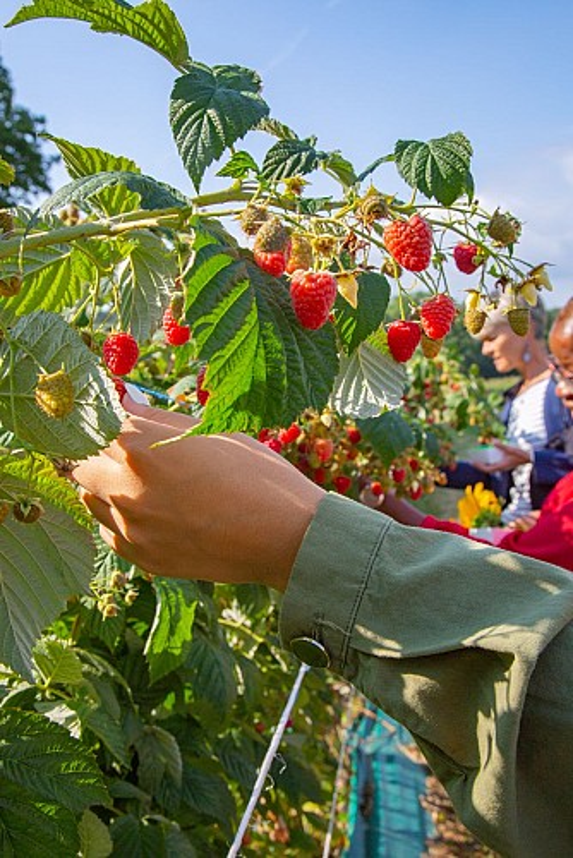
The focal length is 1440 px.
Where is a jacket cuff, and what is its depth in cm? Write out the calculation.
Location: (330, 580)
Edges: (307, 663), (354, 501)
Size in pixels = sqrt((354 - 307)^2 + (663 - 501)^2) = 169 px
Physical size ≈ 10.0 cm
Distance = focal length * physical size / size in pixels = 1440 * 10.0 / 169 = 85.2 cm
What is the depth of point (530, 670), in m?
0.789
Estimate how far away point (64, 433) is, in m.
0.823
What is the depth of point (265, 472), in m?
0.879
